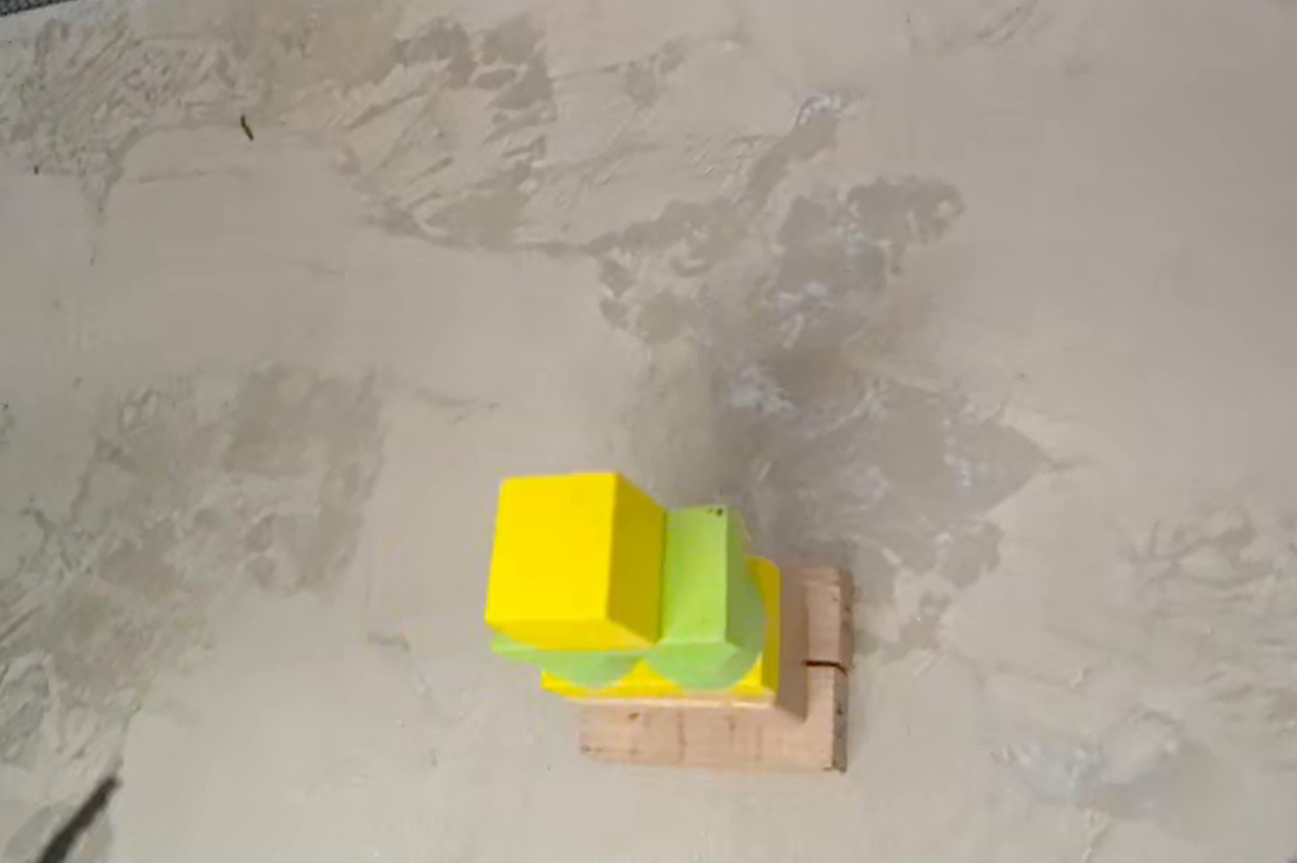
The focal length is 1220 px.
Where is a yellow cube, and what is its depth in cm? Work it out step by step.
Position in the image: (571, 600)
Endpoints: (491, 562), (661, 567)
Span in pixels = √((661 − 491)² + (567 − 562)²) = 170 px
True span ≈ 3.7 cm
Depth = focal length × true span / span in pixels = 1220 × 3.7 / 170 = 26.6 cm
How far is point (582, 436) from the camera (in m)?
0.41
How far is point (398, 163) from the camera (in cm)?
49.6
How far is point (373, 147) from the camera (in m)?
0.51
